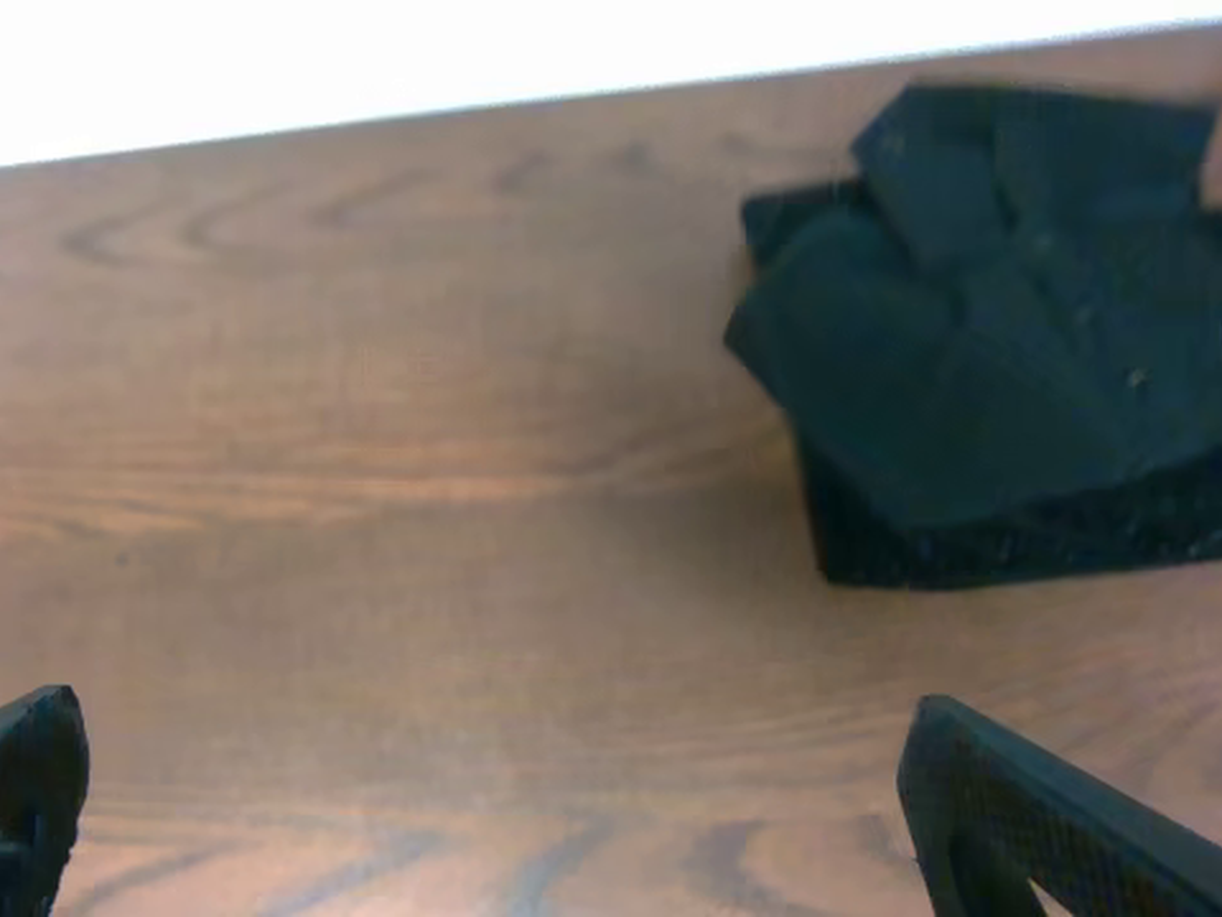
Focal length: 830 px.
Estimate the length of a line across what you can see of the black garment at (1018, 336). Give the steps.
True span: about 22.0 cm
Edges: (938, 87), (1069, 492)
Apparent span = sqrt((1069 - 938)^2 + (492 - 87)^2) = 426 px
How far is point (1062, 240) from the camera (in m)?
0.391
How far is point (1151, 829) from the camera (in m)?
0.064
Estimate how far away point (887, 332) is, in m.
0.403
